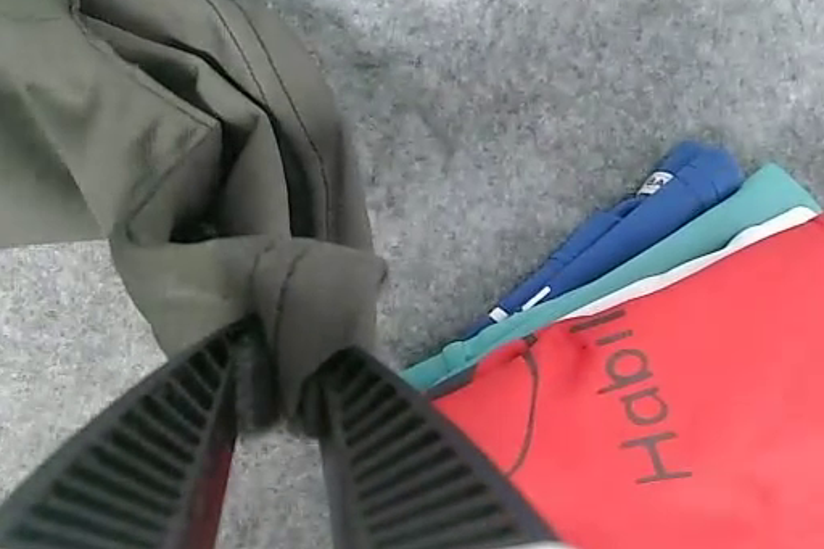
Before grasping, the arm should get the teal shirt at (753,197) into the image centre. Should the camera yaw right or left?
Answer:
right
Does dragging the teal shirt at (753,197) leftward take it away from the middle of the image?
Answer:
no
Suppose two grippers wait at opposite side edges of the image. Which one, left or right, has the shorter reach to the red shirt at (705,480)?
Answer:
right
